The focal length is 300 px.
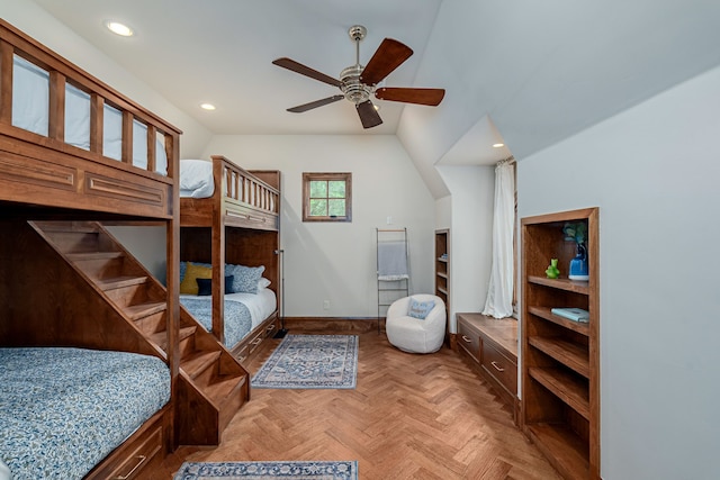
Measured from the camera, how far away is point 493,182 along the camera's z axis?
3.75m

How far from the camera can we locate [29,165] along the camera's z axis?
109 cm

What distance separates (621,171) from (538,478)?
170cm

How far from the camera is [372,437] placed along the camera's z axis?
208 centimetres

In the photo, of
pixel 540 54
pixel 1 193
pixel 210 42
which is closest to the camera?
pixel 1 193

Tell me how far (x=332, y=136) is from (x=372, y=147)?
25.0 inches

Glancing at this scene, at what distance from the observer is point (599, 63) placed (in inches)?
50.0

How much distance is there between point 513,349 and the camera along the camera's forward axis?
2.51m

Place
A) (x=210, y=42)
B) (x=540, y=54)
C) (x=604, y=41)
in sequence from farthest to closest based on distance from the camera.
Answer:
1. (x=210, y=42)
2. (x=540, y=54)
3. (x=604, y=41)

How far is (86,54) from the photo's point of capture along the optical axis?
2.48 m

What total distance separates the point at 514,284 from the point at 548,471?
2.07 metres

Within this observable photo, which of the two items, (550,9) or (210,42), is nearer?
(550,9)

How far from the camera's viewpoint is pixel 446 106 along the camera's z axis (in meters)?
2.74

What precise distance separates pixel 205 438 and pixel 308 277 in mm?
2730

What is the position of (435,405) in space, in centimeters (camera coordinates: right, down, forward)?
(62, 135, 249)

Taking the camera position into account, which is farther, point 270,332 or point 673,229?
point 270,332

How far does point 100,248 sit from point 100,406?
1674 millimetres

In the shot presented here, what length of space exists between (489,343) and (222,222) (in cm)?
267

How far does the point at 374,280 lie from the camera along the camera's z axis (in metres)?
4.60

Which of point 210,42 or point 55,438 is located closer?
point 55,438

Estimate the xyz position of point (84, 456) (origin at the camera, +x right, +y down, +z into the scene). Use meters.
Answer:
(-1.13, 0.89, 1.25)

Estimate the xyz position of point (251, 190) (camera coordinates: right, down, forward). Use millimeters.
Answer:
(-1242, -566, 3484)

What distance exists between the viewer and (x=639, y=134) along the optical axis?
126 centimetres
